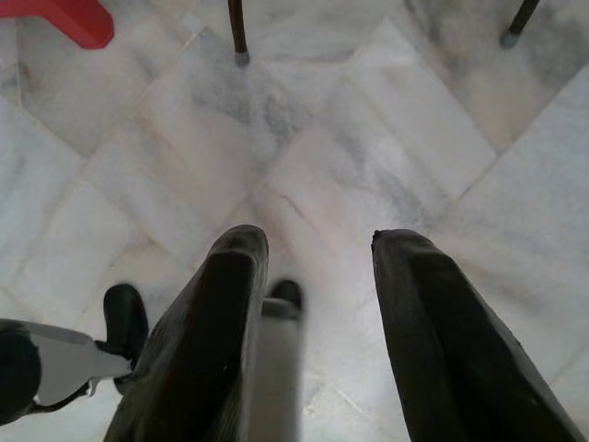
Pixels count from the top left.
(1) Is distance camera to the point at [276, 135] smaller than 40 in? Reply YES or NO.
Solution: YES
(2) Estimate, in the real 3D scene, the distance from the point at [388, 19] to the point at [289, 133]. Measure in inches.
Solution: 11.0 in
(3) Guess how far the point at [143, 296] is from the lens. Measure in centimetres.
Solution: 66.7 cm
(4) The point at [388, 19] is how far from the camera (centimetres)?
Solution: 67.5 cm
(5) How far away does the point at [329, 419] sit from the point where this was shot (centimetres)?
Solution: 65.3 cm
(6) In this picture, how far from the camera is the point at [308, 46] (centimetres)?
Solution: 67.7 cm
